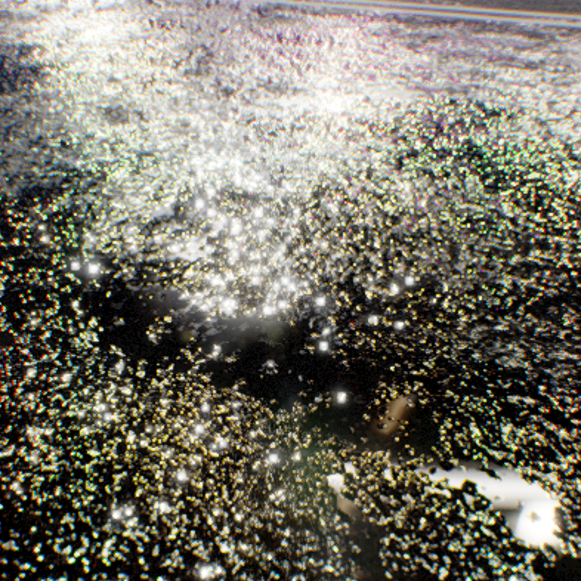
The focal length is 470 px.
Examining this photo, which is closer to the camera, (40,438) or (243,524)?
(243,524)

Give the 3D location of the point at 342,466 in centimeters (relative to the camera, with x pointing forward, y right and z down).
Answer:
(87, 10, 34)

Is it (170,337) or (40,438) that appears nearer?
(40,438)

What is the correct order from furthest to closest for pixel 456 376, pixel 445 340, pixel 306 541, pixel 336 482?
1. pixel 445 340
2. pixel 456 376
3. pixel 336 482
4. pixel 306 541

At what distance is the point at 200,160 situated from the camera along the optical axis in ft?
6.50

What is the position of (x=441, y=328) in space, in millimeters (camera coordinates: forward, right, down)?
(1174, 371, 100)

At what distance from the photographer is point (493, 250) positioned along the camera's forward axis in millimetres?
1444

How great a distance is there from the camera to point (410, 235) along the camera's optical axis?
59.7 inches

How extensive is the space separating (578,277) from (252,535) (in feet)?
3.70

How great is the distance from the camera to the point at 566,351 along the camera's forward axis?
111 centimetres

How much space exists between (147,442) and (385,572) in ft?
1.68

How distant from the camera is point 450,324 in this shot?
119cm

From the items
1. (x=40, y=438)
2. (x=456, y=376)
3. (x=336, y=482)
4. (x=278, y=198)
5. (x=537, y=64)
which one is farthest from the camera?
(x=537, y=64)

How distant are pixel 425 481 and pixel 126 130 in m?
2.01

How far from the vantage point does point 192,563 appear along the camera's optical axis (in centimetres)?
72

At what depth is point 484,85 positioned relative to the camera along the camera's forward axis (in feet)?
8.70

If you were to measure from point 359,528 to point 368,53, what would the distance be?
3.03m

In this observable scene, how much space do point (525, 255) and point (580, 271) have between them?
0.15 m

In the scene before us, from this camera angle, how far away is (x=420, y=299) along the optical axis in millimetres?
1266

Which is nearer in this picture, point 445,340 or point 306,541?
point 306,541

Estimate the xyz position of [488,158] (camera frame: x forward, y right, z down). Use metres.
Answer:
(1.95, 0.76, -0.49)

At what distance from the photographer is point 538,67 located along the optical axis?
2874 mm

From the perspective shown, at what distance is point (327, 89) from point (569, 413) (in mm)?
2144
